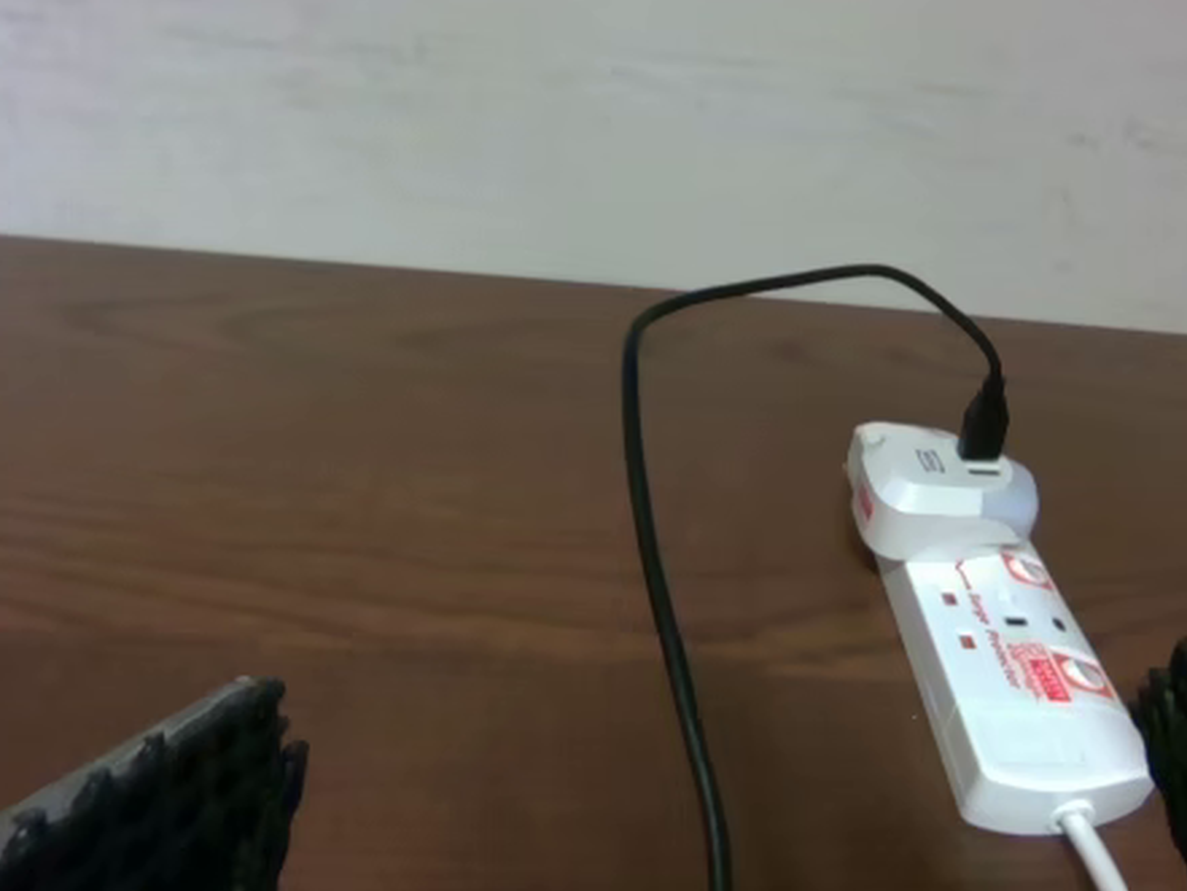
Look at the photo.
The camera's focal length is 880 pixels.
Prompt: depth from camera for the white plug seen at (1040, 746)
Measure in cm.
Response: 27 cm

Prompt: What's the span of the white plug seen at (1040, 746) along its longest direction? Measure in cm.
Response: 16 cm

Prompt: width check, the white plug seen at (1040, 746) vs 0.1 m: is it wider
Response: nope

